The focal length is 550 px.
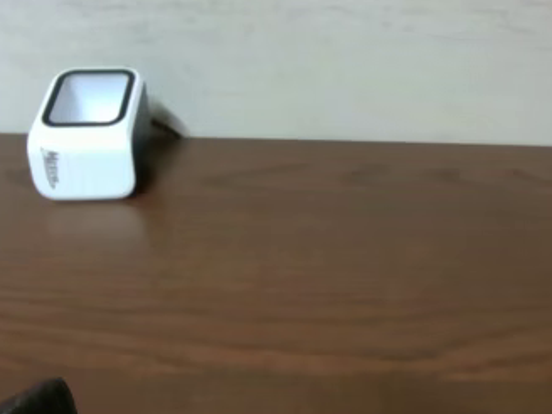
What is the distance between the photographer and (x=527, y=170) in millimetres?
529

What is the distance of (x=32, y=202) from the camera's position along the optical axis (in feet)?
1.70

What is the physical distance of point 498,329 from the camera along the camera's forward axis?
1.095ft

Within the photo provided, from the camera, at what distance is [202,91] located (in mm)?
609

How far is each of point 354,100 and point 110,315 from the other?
0.35 meters

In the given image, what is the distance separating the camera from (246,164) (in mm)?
571

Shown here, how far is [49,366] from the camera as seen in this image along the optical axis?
336mm

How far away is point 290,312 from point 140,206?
0.20 meters

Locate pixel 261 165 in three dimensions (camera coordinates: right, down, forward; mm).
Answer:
(-13, -42, 566)

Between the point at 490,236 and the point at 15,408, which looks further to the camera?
the point at 490,236

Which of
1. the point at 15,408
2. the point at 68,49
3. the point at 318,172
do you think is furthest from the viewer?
the point at 68,49

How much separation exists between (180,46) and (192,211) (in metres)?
0.20

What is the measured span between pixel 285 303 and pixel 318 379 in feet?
0.24

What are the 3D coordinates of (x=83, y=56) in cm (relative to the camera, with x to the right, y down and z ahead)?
(-20.0, -15.8, 61.0)

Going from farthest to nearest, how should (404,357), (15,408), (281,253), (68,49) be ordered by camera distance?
(68,49) > (281,253) > (404,357) > (15,408)

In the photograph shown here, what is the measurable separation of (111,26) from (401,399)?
0.48 meters

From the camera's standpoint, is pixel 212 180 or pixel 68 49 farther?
pixel 68 49

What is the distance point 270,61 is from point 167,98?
0.12 m

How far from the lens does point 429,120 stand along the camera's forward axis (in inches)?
23.13

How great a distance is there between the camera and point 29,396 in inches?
3.39

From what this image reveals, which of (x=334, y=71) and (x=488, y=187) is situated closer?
(x=488, y=187)

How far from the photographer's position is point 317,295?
14.87 inches

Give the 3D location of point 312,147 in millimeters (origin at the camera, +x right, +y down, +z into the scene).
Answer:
(41, -65, 600)
